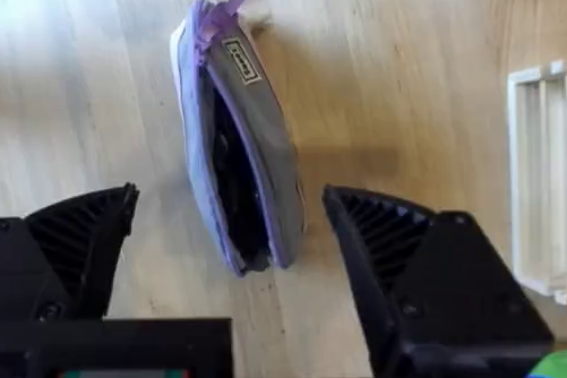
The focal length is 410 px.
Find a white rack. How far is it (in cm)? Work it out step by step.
Position in the image: (550, 175)
Opposite edges: (545, 66), (545, 295)
Size in pixels = 295 - 66 = 229 px
Real size ~ 18.4 cm
Distance from the camera = focal length * real size / size in pixels = 410 * 18.4 / 229 = 32.9 cm
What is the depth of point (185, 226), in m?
0.39
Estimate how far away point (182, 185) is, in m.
0.39
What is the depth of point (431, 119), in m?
0.37
